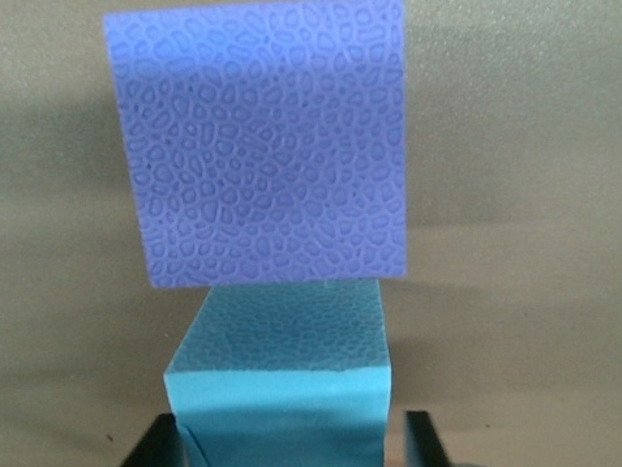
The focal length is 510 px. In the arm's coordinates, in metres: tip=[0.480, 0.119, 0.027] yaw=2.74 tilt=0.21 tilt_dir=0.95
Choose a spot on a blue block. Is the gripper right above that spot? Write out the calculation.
Blue block: pixel (278, 459)
Where the gripper would land: (294, 436)
Gap right in the picture: about -0.001 m
Gap up in the picture: about 0.016 m, after correcting for the viewing angle (in raw pixels, the point is below the landing spot)
Picture right, in the arm's axes = (cos(yaw), sin(yaw)) = (cos(2.74), sin(2.74)) = (-0.920, 0.391)
Picture up, in the arm's axes = (-sin(yaw), cos(yaw)) = (-0.391, -0.920)
Move = gap right * picture right + gap up * picture up = -0.001 * (-0.920, 0.391) + 0.016 * (-0.391, -0.920) = (-0.005, -0.015) m
Goal = tip + move = (0.480, 0.119) + (-0.005, -0.015) = (0.475, 0.104) m
Distance to move = sqrt((-0.005)^2 + (-0.015)^2) = 0.016 m
Lined up (within 0.02 m)? 0.016 < 0.02, so yes
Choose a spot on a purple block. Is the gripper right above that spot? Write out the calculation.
Purple block: pixel (260, 141)
Where the gripper would land: (294, 436)
Gap right in the picture: about -0.002 m
Gap up in the picture: about 0.097 m
Picture right, in the arm's axes = (cos(yaw), sin(yaw)) = (cos(2.74), sin(2.74)) = (-0.920, 0.391)
Picture up, in the arm's axes = (-sin(yaw), cos(yaw)) = (-0.391, -0.920)
Move = gap right * picture right + gap up * picture up = -0.002 * (-0.920, 0.391) + 0.097 * (-0.391, -0.920) = (-0.036, -0.090) m
Goal = tip + move = (0.480, 0.119) + (-0.036, -0.090) = (0.444, 0.029) m
Distance to move = sqrt((-0.036)^2 + (-0.090)^2) = 0.097 m
Lined up (within 0.02 m)? 0.097 >= 0.02, so no
